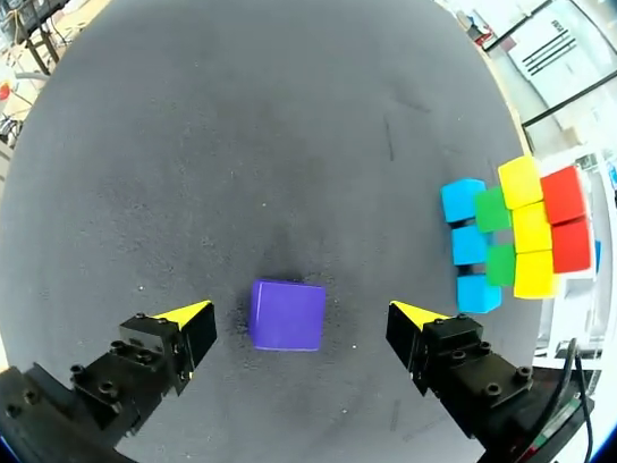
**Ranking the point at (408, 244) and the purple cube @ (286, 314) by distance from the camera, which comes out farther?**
point at (408, 244)

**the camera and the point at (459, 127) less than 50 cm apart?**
Yes

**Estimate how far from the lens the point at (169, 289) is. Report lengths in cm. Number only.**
10.9

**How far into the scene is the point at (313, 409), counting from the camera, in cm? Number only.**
11.7

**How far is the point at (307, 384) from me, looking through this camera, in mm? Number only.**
120

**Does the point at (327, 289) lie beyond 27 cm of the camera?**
No

